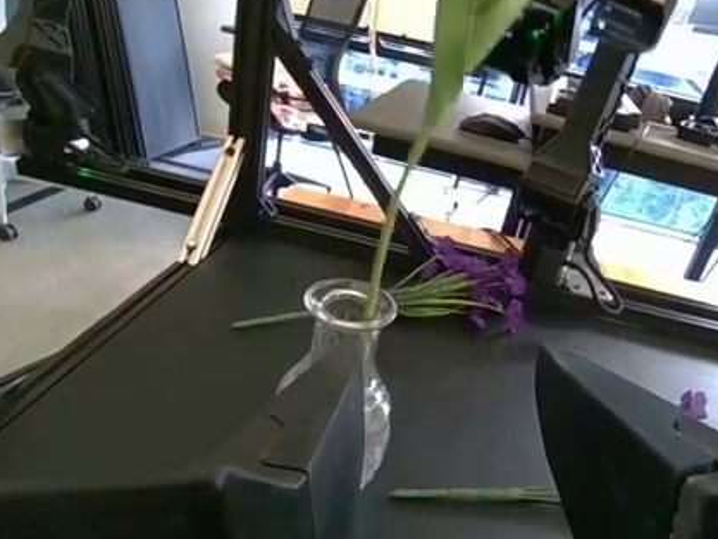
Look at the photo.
Euclidean distance the surface at (14, 431) to the surface at (18, 464) = 0.03 m
the surface at (209, 390) depth from viewpoint = 0.42 m
the surface at (482, 233) depth = 0.78 m
Distance (the surface at (209, 390), the surface at (73, 55)) = 0.45 m
dist the surface at (482, 233) to the surface at (450, 126) = 0.37 m
